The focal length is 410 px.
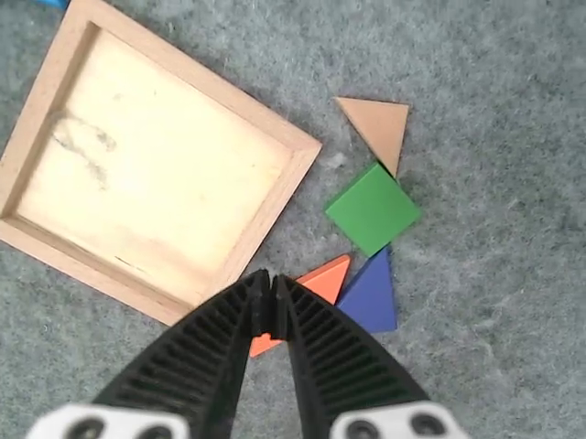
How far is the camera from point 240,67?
0.653ft

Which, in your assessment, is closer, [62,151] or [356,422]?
[356,422]

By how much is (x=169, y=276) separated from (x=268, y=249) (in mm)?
55

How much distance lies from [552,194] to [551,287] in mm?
56

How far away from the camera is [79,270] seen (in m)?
0.21

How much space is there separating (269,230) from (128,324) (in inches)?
3.75

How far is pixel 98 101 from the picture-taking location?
0.20m

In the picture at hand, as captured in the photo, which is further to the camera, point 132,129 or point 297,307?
point 132,129

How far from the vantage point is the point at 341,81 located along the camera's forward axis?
0.667ft

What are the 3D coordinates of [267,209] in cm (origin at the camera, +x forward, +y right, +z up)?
(20.9, -1.1, 0.3)

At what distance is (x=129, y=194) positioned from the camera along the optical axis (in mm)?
210

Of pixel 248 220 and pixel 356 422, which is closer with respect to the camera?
pixel 356 422

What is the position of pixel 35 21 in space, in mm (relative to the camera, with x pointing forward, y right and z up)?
(191, -117, 89)

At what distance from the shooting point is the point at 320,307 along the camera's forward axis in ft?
0.37

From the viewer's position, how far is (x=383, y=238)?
0.22m

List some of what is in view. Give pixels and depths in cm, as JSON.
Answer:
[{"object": "green square", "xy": [373, 208], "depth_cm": 21.5}]

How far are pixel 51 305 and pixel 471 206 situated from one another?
23.3 cm

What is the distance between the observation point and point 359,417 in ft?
0.24
